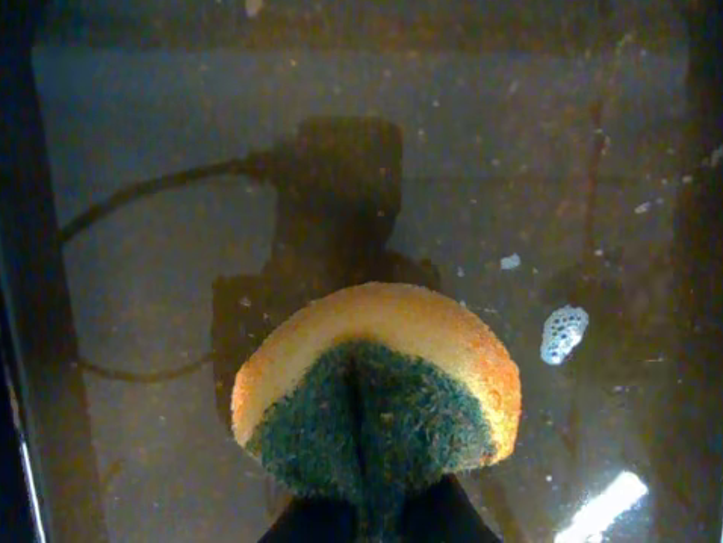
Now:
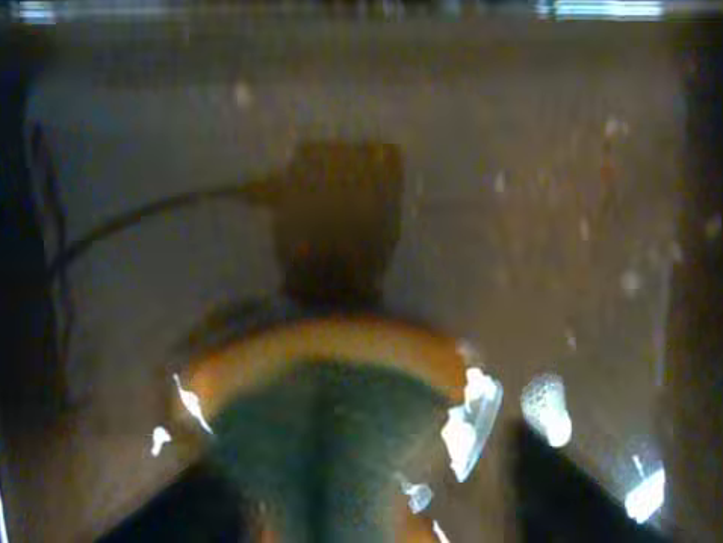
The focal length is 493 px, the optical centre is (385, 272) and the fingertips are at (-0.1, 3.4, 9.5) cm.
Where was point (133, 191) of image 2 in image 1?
[140, 163]
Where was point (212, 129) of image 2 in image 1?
[214, 101]
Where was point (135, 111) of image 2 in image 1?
[138, 80]
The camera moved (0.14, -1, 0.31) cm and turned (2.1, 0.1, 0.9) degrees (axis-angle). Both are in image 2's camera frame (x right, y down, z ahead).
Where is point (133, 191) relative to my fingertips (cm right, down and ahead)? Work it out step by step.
Same point in image 1: (140, 163)
Lens distortion: small
With the camera's turn undone = (140, 163) rotated by (-2.1, -0.1, -0.9) degrees = (139, 186)
Shift in x = 139 − 133 = 6 px, too small to triangulate
Depth by eye ≈ 9.8 cm
Right of the camera = (x − centre x) × depth ÷ focal length = (133 − 385) × 9.8 ÷ 493 = -5.0 cm
Down from the camera = (y − centre y) × depth ÷ focal length = (191 − 272) × 9.8 ÷ 493 = -1.6 cm
Offset = (right, down, depth) − fingertips = (-5.0, -1.6, 9.8) − (-0.1, 3.4, 9.5) = (-4.9, -5.0, 0.3) cm
Would the fingertips close on that exact spot? no
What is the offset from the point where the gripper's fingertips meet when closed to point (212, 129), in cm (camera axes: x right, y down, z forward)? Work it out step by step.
Same point in image 1: (214, 101)
Lens distortion: small
With the camera's turn undone = (214, 101) rotated by (-2.1, -0.1, -0.9) degrees = (213, 124)
Shift in y = 124 − 129 = -5 px, too small to triangulate
Depth by eye ≈ 9.8 cm
Right of the camera = (x − centre x) × depth ÷ focal length = (212 − 385) × 9.8 ÷ 493 = -3.4 cm
Down from the camera = (y − centre y) × depth ÷ focal length = (129 − 272) × 9.8 ÷ 493 = -2.8 cm
Offset = (right, down, depth) − fingertips = (-3.4, -2.8, 9.8) − (-0.1, 3.4, 9.5) = (-3.3, -6.2, 0.3) cm
Would the fingertips close on that exact spot? no
